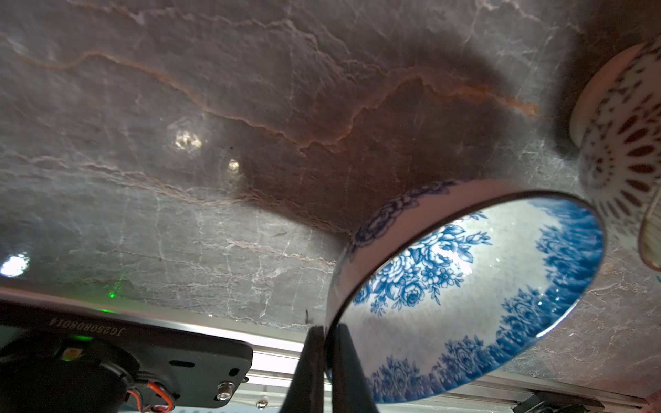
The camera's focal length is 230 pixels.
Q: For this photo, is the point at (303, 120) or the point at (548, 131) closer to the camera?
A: The point at (303, 120)
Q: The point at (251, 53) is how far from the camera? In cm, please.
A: Roughly 8.7 centimetres
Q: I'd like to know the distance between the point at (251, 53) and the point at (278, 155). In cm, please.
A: Roughly 3.8 centimetres
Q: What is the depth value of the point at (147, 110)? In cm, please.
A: Roughly 9.0 centimetres
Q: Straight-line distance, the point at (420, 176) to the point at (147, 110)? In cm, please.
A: Roughly 12.6 centimetres
